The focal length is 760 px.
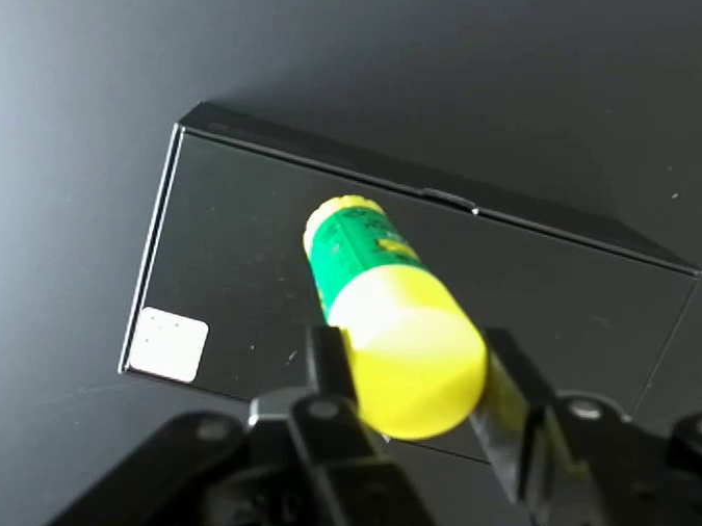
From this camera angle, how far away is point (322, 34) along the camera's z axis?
0.332 m

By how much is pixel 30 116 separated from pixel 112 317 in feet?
0.331

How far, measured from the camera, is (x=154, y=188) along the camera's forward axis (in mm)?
346

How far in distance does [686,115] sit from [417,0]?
0.426ft

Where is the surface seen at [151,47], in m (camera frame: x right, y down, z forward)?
(-0.087, -0.094, 0.327)

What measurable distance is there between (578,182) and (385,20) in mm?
114

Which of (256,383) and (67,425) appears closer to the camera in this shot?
(256,383)

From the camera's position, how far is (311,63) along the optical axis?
335 mm

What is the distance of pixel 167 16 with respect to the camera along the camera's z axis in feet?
1.064

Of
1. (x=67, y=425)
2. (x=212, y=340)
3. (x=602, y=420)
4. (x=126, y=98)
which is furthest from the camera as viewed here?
(x=67, y=425)

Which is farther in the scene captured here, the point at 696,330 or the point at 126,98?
the point at 696,330

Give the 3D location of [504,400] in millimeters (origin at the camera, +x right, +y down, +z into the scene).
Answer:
(30, 27, 152)

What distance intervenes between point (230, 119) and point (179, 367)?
10.2cm

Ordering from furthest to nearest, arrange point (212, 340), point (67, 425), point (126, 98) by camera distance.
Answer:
point (67, 425) → point (126, 98) → point (212, 340)

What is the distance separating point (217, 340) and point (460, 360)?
145 mm

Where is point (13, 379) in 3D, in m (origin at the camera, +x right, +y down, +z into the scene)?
(-0.170, 0.059, 0.369)

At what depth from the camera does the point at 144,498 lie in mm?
99

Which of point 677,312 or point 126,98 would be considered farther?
point 126,98

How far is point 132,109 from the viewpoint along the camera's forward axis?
33.5 centimetres

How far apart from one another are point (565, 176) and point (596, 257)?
79mm

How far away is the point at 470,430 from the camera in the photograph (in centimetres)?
30.7

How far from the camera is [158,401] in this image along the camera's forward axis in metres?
0.378

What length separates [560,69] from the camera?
344mm
